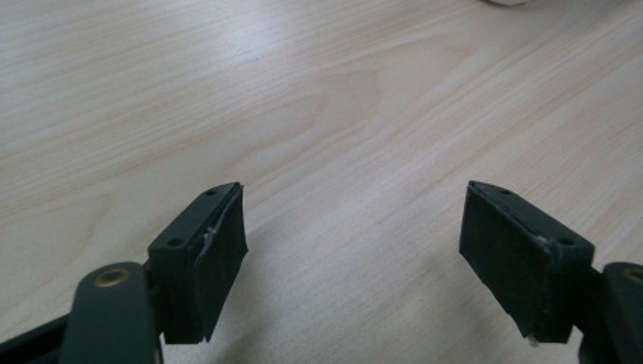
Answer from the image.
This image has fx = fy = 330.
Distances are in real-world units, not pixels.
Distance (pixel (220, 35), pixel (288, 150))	8.1 centimetres.
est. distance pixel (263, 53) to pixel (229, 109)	3.9 centimetres.
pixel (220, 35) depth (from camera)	17.0 centimetres.
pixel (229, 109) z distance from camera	14.6 centimetres.
